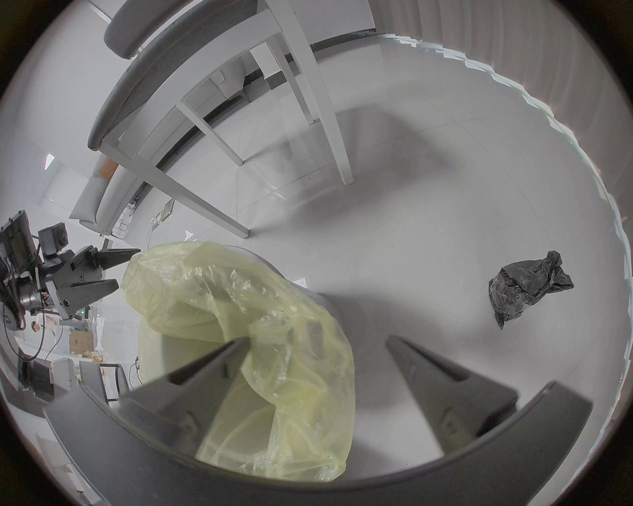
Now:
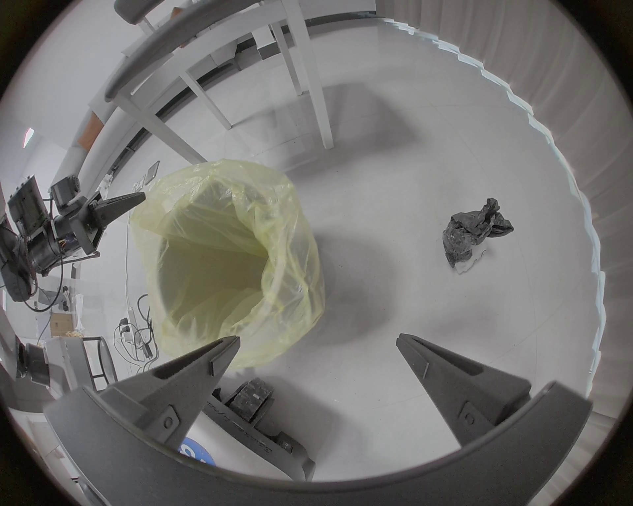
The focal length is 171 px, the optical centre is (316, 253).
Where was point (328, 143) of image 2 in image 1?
[347, 178]
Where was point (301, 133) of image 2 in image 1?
[316, 167]
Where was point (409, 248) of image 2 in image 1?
[450, 303]
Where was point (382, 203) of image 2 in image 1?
[416, 249]
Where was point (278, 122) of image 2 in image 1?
[291, 156]
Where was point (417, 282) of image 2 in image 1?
[459, 342]
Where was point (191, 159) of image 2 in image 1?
[195, 208]
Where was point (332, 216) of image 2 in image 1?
[357, 268]
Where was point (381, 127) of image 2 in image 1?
[405, 154]
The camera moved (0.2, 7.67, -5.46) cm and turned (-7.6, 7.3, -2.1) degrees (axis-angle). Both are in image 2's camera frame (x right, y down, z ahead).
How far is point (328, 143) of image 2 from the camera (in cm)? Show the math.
Match in image 1: (347, 178)
Lens distortion: too large to triangulate
Depth by eye ≈ 43.4 cm
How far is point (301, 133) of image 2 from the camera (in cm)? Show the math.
Match in image 1: (316, 167)
Lens distortion: too large to triangulate
Depth by eye ≈ 49.0 cm
